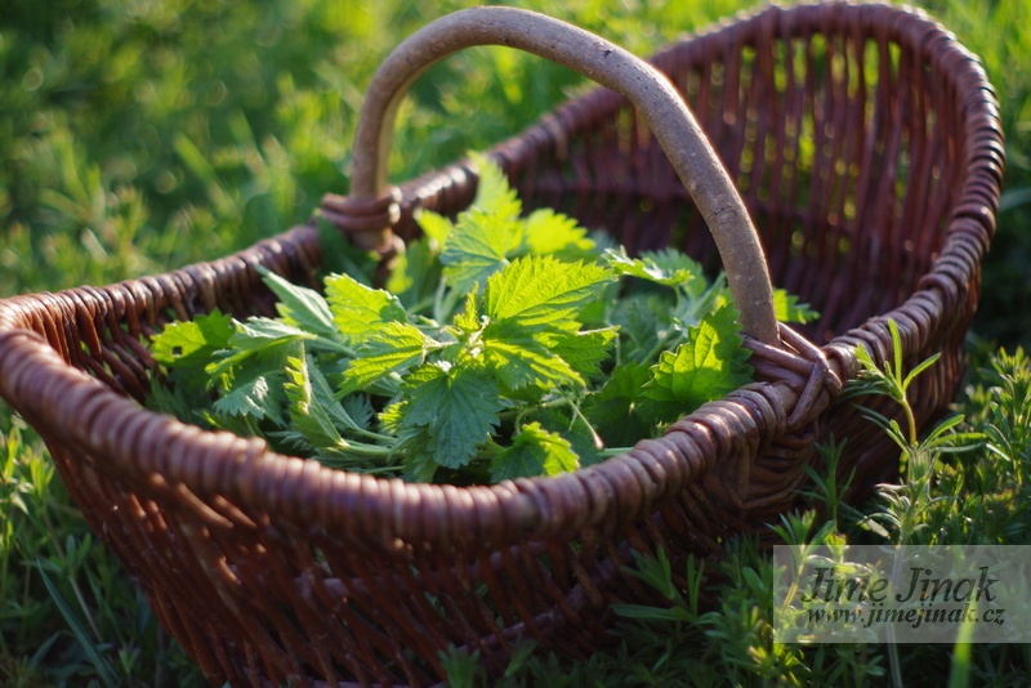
Give me the direct distance from the bunch of nettles in basket at 471,352 to the nettle leaf at 543,290.
(A) 18.1 centimetres
(B) 4.0 centimetres
(C) 8.5 centimetres
(B) 4.0 centimetres
Give me the direct distance from the basket handle at 608,76 to the spot at pixel 376,222.
(A) 35.3 centimetres
(B) 138.1 centimetres
(C) 69.8 centimetres
(D) 17.8 centimetres
(D) 17.8 centimetres
Give me the direct distance from the spot at pixel 746,317 to the spot at pixel 596,347.
(A) 12.2 centimetres
(B) 23.0 centimetres
(C) 6.5 centimetres
(D) 43.4 centimetres
(C) 6.5 centimetres
Estimate the camera's range to the bunch of nettles in basket.
(A) 62.9 centimetres
(B) 120.4 centimetres
(C) 442.1 centimetres
(D) 230.7 centimetres
(A) 62.9 centimetres
Nearer to camera: the basket handle, or the spot at pixel 376,222?
(A) the basket handle
(B) the spot at pixel 376,222
(A) the basket handle
